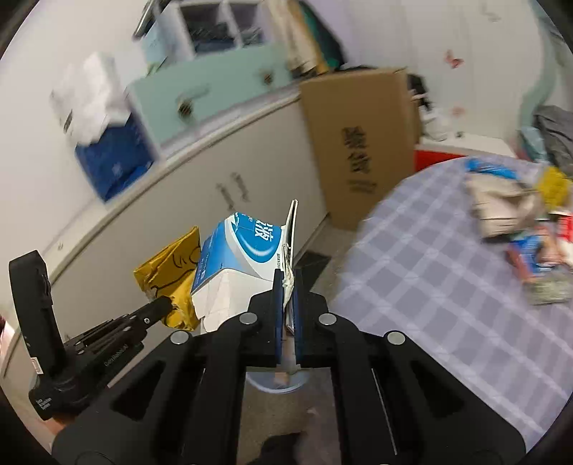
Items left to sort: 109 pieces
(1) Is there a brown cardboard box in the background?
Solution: Yes, there is.
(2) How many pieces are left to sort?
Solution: There are 109 pieces left to sort.
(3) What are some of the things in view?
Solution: Black gripper, crumpled wrappers, cardboard box, grey surface, pale cabinets
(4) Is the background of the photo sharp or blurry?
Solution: Blurry
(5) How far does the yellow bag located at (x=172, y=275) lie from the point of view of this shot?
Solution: around 7.3 inches
